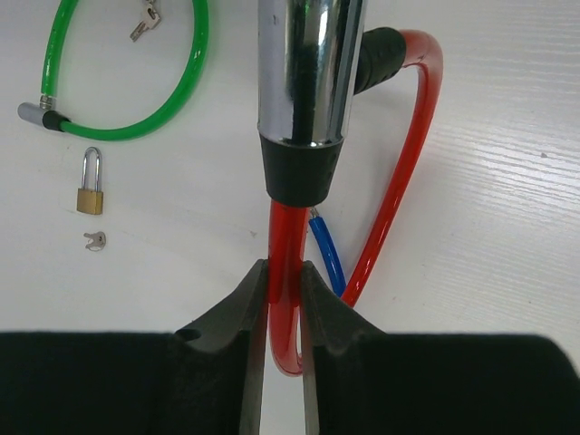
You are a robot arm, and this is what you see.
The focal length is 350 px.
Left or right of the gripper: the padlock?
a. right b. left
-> b
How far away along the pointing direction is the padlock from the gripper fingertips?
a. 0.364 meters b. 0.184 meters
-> b
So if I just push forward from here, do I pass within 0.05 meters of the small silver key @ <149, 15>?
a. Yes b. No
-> b
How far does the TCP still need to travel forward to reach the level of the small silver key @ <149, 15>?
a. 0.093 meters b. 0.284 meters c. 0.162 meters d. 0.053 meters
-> b
